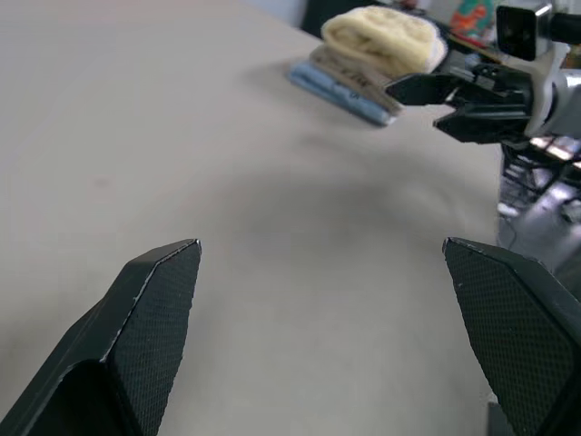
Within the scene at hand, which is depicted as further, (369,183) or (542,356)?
(369,183)

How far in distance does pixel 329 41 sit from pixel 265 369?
17.93 inches

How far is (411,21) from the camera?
50.6 cm

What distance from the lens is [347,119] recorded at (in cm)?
49.7

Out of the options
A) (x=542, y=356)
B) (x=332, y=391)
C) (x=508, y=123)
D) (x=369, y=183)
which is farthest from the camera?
(x=369, y=183)

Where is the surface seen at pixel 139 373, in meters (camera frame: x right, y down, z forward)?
(-0.027, 0.027, 0.064)

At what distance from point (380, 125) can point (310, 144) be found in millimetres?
165

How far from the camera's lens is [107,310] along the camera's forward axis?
64 millimetres

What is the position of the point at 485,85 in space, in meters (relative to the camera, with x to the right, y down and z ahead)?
(0.170, -0.119, 0.312)

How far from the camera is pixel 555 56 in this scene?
28.9 cm

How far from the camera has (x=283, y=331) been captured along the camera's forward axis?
0.204 meters

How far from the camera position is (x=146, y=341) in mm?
67

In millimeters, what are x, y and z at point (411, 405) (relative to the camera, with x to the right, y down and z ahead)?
(66, 102, 197)

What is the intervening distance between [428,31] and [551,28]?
23.5cm

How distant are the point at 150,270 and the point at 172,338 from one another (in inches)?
0.69

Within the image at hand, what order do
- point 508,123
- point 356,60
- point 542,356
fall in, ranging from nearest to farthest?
point 542,356 → point 508,123 → point 356,60

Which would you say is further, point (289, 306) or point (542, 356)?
point (289, 306)

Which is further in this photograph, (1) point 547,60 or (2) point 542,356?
(1) point 547,60

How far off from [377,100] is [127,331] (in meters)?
0.499

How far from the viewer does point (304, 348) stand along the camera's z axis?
200mm

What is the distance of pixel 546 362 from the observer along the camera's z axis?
62 millimetres

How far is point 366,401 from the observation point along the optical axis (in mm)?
190

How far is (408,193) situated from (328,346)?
0.760 ft
